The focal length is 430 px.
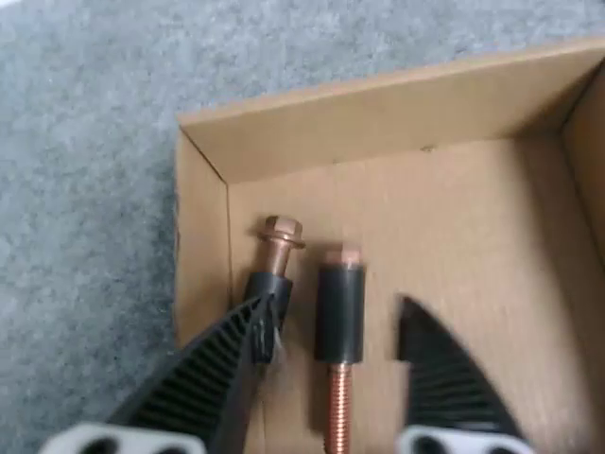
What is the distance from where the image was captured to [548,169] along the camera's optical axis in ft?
0.600

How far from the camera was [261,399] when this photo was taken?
0.170 meters

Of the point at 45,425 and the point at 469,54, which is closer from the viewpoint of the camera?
the point at 45,425

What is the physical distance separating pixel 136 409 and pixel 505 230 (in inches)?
6.00

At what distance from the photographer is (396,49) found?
0.711ft

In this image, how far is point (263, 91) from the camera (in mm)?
220

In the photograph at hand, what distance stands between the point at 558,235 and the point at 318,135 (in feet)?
0.346

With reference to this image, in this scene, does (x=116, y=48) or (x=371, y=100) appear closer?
(x=371, y=100)

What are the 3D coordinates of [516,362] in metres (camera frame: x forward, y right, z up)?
(0.161, 0.076, -0.051)

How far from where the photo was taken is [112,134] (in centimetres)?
22.4

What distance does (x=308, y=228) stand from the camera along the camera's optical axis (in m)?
0.190

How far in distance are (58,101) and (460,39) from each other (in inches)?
8.56

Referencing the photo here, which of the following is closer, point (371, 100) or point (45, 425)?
point (371, 100)

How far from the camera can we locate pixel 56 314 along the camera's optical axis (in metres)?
0.195

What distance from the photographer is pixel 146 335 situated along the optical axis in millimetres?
186

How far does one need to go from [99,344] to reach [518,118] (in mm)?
203

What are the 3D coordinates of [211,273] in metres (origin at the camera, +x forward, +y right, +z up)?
(0.166, -0.040, -0.018)
